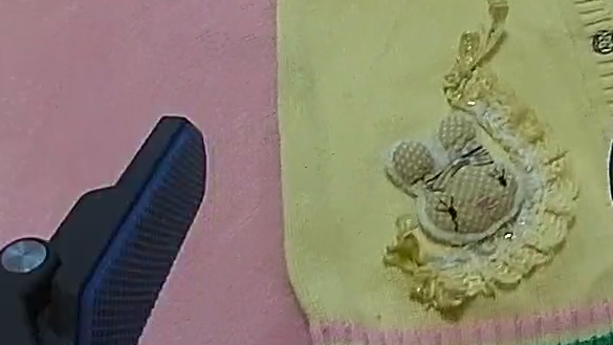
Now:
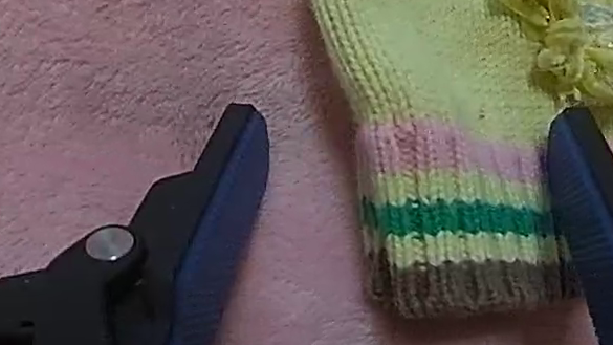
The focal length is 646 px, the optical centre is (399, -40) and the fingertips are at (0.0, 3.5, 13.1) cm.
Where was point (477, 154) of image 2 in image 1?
[368, 335]
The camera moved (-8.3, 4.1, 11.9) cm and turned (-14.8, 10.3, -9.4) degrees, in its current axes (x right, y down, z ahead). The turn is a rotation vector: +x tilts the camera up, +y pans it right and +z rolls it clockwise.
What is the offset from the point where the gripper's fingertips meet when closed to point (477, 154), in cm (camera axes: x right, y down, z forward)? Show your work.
Same point in image 1: (368, 335)
Lens distortion: too large to triangulate
Depth ≈ 10.6 cm
Right of the camera = (x - centre x) · depth / focal length = (477 - 399) · 10.6 / 646 = 1.3 cm
Down from the camera = (y - centre y) · depth / focal length = (154 - (-40)) · 10.6 / 646 = 3.2 cm
From the fingertips = (right, down, depth) - fingertips = (1.3, 3.2, 10.6) - (0.0, 3.5, 13.1) = (1.3, -0.3, -2.5) cm
If I closed now, would that point be between the fingertips? yes
